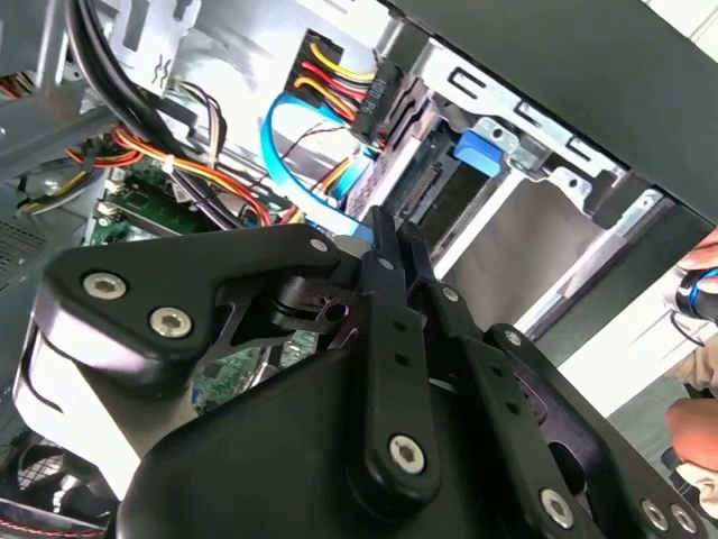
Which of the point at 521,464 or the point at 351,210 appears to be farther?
the point at 351,210

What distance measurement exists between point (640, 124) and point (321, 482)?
0.465 ft

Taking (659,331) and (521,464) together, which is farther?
(659,331)

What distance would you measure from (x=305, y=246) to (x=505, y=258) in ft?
0.613

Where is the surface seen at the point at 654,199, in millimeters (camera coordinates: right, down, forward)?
(105, -24, 156)

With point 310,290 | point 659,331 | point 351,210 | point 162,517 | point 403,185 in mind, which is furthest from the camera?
point 659,331

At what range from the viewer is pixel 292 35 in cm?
28.2

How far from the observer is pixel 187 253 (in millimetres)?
88

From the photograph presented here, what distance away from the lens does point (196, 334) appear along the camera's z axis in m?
0.072

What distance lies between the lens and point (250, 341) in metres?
0.113

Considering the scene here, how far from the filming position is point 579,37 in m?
0.126

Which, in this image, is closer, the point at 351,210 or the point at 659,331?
the point at 351,210

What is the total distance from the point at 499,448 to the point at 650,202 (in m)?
0.128

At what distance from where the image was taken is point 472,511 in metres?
0.068

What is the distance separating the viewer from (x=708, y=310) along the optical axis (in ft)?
1.132

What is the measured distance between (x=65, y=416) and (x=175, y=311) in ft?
0.086

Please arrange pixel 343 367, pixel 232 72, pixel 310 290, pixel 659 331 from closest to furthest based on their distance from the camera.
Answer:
1. pixel 343 367
2. pixel 310 290
3. pixel 232 72
4. pixel 659 331

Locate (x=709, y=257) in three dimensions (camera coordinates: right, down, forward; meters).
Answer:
(0.263, -0.007, 0.329)

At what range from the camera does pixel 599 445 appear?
0.298 ft

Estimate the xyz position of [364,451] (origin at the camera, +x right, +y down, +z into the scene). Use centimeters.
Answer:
(0.1, 2.6, 6.2)

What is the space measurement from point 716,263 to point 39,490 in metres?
0.525

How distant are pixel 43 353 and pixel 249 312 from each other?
0.149 ft

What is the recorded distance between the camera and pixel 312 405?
0.074 meters
